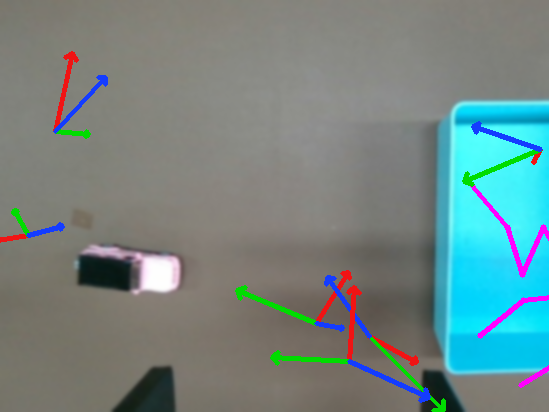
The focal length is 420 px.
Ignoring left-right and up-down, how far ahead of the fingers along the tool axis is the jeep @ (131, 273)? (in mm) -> around 358 mm
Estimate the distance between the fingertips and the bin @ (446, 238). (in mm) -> around 371 mm
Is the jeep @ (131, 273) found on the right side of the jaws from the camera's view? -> no
